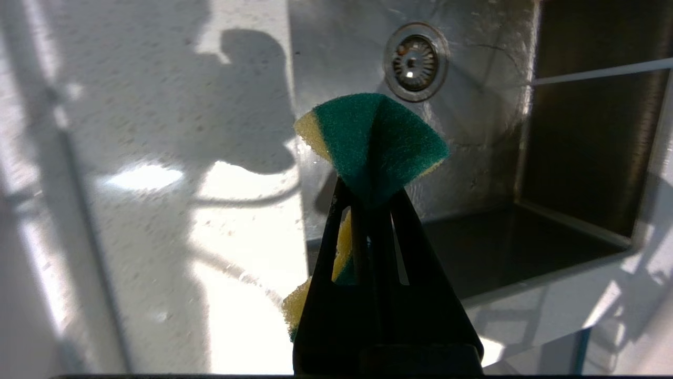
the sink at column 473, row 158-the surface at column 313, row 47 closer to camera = surface at column 313, row 47
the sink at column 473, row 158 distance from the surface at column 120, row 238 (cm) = 56.8
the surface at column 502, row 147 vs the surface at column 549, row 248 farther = surface at column 502, row 147
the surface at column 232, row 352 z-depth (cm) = 30.9
